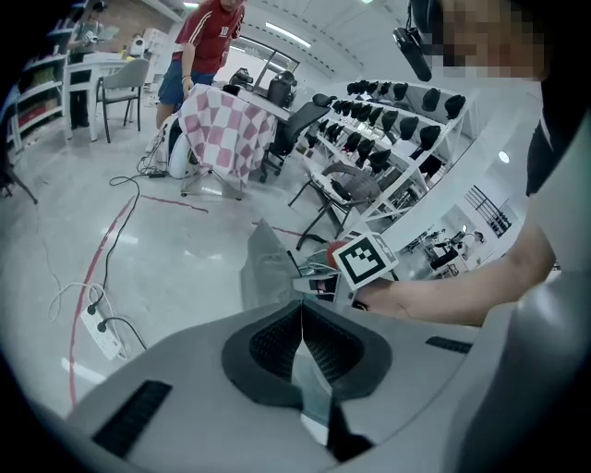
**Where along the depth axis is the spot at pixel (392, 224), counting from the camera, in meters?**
That's 1.380 meters.

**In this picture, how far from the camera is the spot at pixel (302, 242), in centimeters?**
110.4 centimeters.

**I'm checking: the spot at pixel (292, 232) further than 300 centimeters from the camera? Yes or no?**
No.

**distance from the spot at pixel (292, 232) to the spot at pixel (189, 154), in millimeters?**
The distance is about 928 millimeters.

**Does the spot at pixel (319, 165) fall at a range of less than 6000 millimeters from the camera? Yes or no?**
Yes.

